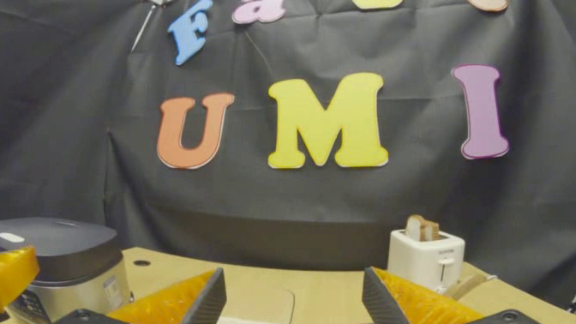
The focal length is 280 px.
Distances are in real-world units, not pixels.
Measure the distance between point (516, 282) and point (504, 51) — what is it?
0.799m

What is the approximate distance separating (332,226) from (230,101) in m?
0.584

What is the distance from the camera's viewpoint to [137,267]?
713 millimetres

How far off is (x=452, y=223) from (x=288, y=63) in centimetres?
76.0

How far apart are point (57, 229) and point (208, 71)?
878mm

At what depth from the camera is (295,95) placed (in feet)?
2.819

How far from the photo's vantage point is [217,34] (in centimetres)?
105.6

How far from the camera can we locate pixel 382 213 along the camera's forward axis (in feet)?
2.384

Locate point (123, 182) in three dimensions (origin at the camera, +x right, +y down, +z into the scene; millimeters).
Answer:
(-694, 90, 1040)

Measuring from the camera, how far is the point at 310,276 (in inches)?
29.02

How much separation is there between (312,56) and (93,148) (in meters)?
0.974

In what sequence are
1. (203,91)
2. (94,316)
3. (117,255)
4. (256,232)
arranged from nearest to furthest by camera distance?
(94,316), (117,255), (256,232), (203,91)

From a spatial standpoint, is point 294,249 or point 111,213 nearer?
point 294,249

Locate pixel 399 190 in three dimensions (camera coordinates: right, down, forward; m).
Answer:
(0.298, 0.085, 0.713)

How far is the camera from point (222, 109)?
3.142 feet

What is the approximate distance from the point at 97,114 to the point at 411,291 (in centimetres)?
130.4

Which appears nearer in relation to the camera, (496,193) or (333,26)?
(496,193)

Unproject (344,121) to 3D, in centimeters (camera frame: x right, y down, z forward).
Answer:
(16.1, -13.4, 78.9)

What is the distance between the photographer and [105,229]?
0.389 meters

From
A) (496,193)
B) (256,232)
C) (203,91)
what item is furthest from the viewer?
(203,91)

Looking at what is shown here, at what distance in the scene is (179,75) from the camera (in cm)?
107.1

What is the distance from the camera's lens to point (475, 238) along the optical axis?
640 mm

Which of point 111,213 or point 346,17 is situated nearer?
point 346,17
